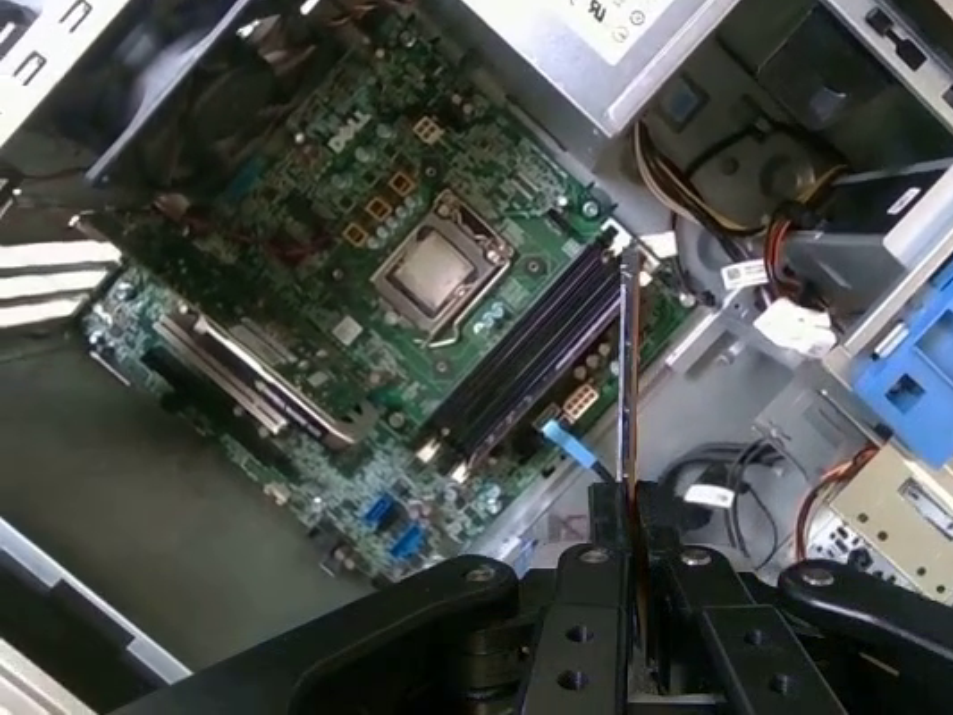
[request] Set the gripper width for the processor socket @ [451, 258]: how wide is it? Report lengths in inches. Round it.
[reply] 3 inches
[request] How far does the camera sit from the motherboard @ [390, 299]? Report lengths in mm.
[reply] 379 millimeters
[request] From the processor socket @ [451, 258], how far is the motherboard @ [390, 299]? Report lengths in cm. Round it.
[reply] 4 centimeters
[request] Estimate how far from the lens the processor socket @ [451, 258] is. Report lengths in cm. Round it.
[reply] 38 centimeters
